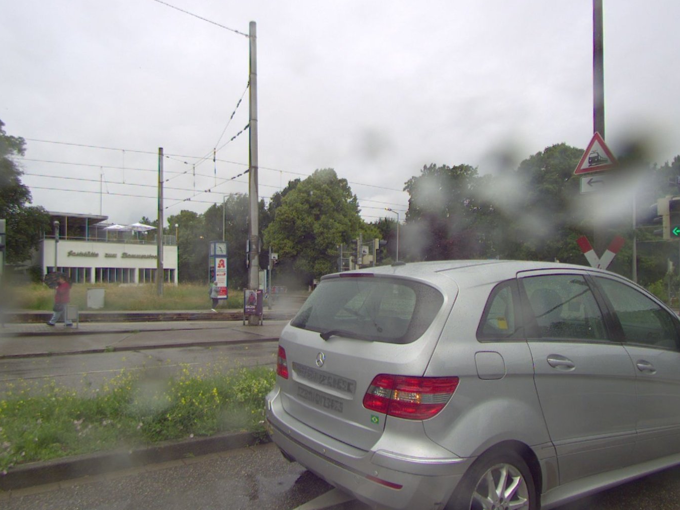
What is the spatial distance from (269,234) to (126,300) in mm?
40448

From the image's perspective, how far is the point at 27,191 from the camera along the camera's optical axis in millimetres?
43519

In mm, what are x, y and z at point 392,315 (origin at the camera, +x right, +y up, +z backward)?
(286, -322, -2748)

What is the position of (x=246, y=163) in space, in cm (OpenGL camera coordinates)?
(-344, 320, -1798)

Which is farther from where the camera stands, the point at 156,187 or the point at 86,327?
the point at 156,187

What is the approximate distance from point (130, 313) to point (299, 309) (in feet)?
72.6

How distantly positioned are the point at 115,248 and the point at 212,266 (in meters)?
24.8

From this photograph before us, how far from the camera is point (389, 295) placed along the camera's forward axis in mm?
2943

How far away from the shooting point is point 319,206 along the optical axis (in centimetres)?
6547

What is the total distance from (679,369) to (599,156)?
7.25m

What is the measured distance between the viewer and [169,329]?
14452mm

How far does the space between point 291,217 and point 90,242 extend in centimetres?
2627

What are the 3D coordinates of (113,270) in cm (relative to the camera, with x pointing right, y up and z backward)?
(-2267, -147, -4809)

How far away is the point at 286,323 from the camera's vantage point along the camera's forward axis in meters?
3.23

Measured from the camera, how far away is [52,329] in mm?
13706

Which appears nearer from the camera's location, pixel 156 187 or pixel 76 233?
pixel 156 187

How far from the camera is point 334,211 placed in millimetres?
66190

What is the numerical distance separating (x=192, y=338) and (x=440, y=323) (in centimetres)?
1169

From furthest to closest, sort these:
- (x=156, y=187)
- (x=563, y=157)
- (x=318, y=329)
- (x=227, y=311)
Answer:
(x=156, y=187)
(x=227, y=311)
(x=563, y=157)
(x=318, y=329)

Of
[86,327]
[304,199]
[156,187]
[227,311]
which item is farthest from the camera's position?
[304,199]

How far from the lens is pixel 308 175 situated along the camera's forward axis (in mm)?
67132

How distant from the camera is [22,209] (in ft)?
133

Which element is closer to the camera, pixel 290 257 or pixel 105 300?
pixel 105 300
